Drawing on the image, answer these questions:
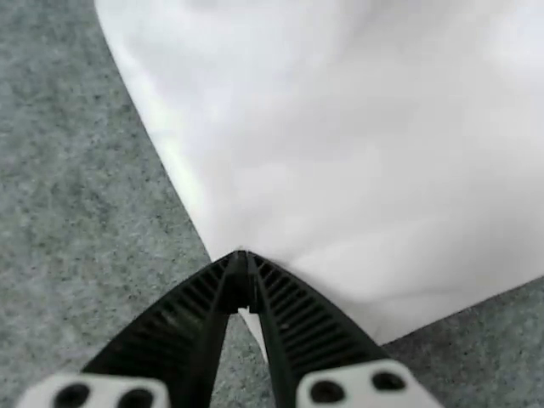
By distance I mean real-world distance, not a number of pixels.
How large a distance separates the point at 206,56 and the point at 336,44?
0.150ft

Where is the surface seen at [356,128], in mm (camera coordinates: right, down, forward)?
(34, -25, 140)

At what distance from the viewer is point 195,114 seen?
0.137 metres

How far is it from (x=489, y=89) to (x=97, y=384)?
151mm

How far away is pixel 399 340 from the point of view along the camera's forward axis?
0.493ft

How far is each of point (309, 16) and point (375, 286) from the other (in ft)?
0.329

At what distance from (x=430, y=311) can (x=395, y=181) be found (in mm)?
53

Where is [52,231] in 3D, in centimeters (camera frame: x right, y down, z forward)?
(-7.5, 1.2, 13.9)

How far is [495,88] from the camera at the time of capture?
0.140 metres

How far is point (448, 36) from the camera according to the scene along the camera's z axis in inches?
5.41

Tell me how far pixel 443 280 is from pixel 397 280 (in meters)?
0.018

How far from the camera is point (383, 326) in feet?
0.490

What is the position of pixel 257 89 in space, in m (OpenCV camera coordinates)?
(-0.001, -0.039, 0.137)

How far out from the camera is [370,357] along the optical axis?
3.27 inches

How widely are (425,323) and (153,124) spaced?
0.126m

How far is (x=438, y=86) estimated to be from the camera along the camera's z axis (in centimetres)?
13.9

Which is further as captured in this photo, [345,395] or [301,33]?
[301,33]

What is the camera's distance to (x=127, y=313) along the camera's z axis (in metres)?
0.144

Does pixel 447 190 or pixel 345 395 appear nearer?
pixel 345 395

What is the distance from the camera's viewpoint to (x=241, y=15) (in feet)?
0.439

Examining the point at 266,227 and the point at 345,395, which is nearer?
the point at 345,395
